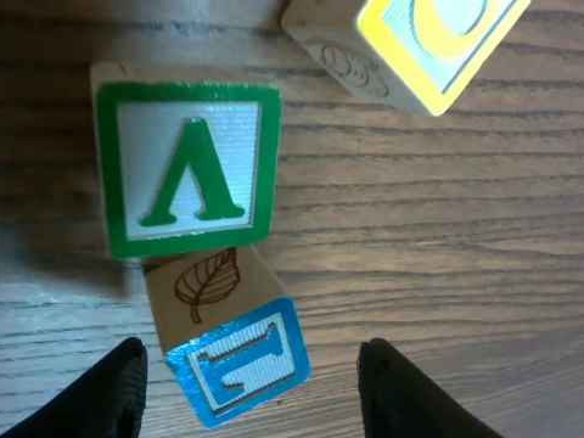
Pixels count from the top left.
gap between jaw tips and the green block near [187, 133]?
0.058 m.
